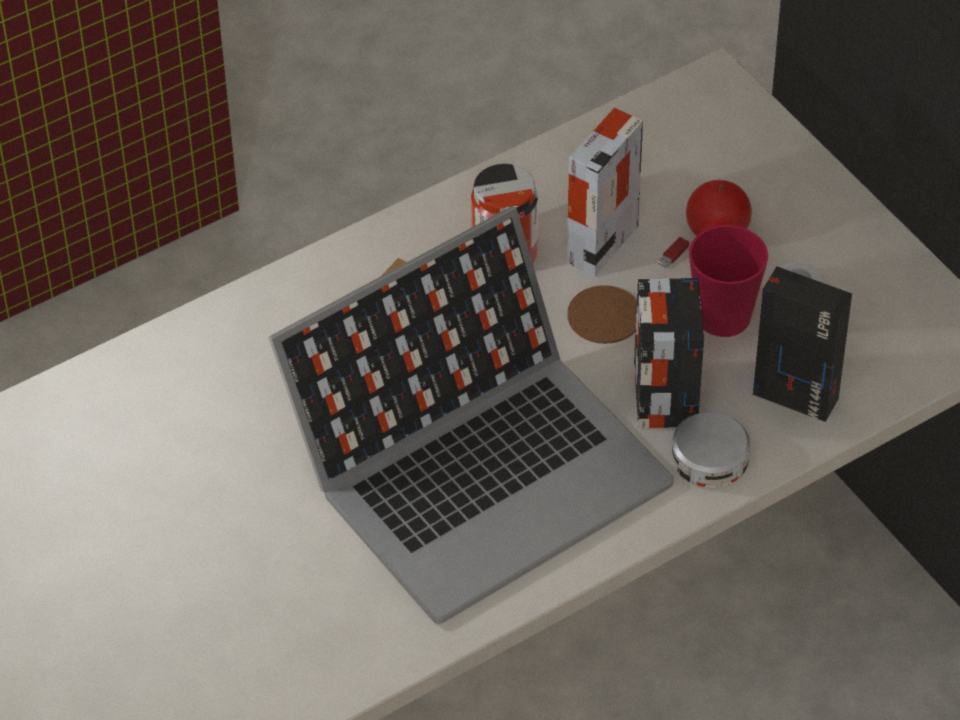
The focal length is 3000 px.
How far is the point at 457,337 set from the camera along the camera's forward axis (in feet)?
10.819

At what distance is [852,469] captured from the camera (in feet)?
13.579

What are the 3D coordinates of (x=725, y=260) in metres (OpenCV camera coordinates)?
(0.279, -0.113, 3.414)

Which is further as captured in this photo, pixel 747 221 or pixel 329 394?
pixel 747 221

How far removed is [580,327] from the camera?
11.225ft

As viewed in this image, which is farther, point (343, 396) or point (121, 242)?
point (121, 242)

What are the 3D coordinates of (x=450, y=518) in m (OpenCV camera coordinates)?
(-0.032, 0.171, 3.236)

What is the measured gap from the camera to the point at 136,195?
4.363 metres

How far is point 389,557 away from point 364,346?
9.03 inches

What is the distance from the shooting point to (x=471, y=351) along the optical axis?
331.3cm

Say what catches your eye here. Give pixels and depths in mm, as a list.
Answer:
- can (710, 450): 3265 mm
- cup (727, 276): 3430 mm

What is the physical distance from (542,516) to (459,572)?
11.6cm

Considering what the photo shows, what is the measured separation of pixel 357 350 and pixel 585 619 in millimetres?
919

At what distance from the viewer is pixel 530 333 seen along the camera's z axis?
131.84 inches

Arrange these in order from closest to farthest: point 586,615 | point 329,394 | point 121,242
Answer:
point 329,394, point 586,615, point 121,242

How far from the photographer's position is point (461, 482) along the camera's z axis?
3.268 meters

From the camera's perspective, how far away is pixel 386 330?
3.245 meters

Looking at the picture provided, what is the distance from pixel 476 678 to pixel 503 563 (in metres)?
0.802
